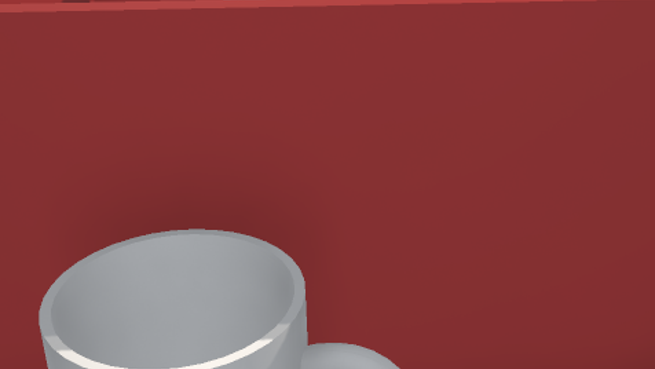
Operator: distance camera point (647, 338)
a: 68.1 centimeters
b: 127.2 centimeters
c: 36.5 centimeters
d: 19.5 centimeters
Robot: c: 36.5 centimeters
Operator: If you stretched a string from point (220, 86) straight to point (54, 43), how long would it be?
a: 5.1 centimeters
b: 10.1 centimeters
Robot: a: 5.1 centimeters
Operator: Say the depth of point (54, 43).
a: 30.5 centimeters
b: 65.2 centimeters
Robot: a: 30.5 centimeters
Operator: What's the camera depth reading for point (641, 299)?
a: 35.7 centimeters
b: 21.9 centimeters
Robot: a: 35.7 centimeters
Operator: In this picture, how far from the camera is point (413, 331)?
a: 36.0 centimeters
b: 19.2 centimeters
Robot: a: 36.0 centimeters
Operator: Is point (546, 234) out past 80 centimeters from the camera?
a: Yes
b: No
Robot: b: No
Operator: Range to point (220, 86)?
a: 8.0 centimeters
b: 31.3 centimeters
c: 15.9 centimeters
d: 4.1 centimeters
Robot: b: 31.3 centimeters
